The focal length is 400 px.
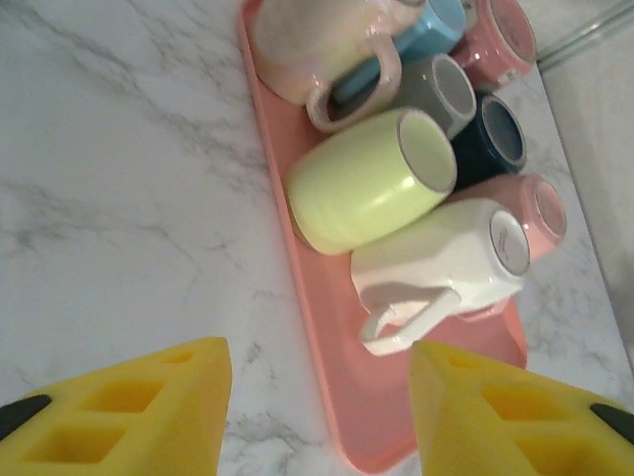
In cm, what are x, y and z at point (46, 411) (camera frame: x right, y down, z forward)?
(-4.1, 2.6, 6.1)

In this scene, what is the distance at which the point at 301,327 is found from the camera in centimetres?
28.1

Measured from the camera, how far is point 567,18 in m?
0.693

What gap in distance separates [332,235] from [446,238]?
3.00 inches

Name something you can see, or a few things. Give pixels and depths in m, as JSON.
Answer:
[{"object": "tray", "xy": [329, 329], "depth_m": 0.291}, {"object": "yellow-green mug", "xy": [370, 181], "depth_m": 0.240}]

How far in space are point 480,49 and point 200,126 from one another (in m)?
0.244

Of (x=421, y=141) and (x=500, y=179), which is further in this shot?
(x=500, y=179)

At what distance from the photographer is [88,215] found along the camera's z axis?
0.719 ft

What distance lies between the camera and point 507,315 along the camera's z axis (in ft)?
1.414

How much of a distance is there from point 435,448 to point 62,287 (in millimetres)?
199

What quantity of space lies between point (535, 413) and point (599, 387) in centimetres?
60.3

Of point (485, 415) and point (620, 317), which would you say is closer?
point (485, 415)

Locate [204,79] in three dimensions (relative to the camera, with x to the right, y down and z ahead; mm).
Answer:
(-82, -115, 288)

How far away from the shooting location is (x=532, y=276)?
0.505 metres

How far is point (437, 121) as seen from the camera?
11.22 inches

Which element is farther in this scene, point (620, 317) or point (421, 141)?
point (620, 317)

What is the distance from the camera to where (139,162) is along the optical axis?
244 mm

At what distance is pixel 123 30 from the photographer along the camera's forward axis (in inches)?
10.25
